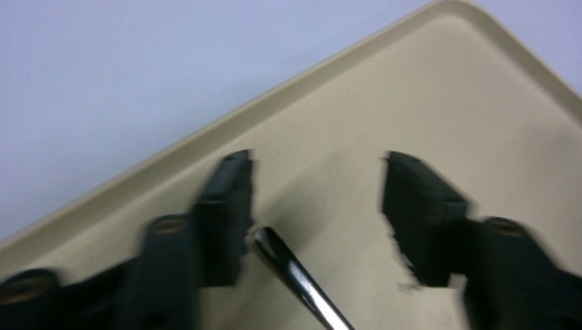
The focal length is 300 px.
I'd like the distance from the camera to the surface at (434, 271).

7.7 centimeters

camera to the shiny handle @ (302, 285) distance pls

12.4 centimeters

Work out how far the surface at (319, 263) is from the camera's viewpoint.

13.0 centimeters

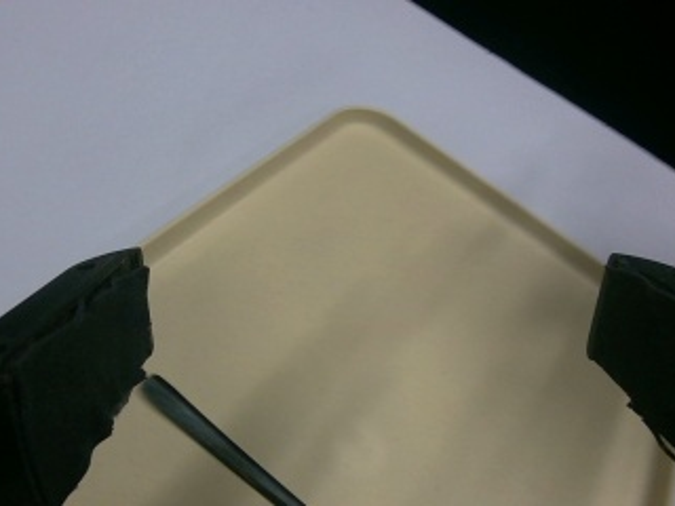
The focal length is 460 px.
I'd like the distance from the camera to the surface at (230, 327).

21.5 centimeters

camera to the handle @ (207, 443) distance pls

18.4 centimeters

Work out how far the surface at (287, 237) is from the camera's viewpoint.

25.4 centimeters

